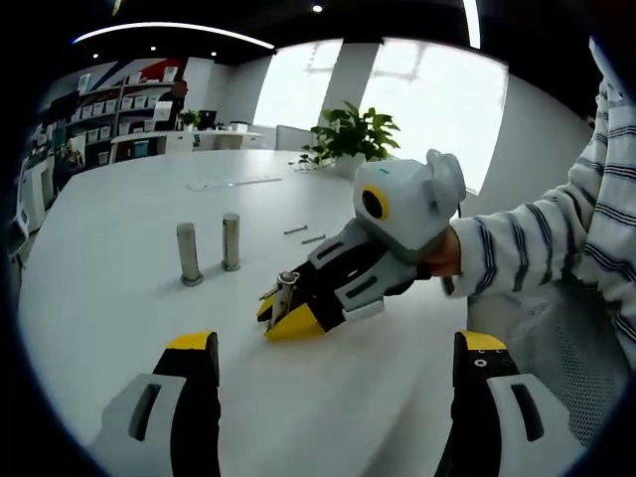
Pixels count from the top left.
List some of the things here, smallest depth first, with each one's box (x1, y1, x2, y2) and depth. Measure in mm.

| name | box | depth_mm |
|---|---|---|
| green potted plant | [301, 101, 399, 179] | 870 |
| white desk | [109, 130, 262, 164] | 1871 |
| green potted plant | [180, 110, 200, 131] | 2219 |

